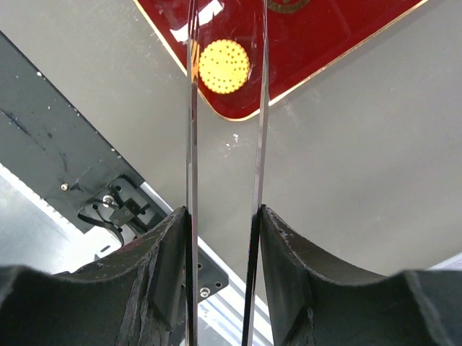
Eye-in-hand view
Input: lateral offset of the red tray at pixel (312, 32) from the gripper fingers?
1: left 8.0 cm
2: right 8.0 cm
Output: 2
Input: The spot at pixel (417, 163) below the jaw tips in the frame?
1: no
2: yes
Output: 1
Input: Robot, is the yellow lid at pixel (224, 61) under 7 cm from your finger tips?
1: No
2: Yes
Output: 1
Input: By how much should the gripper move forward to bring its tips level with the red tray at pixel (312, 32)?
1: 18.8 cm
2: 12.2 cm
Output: 1
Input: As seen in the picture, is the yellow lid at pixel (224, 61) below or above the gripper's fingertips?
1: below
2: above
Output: 2
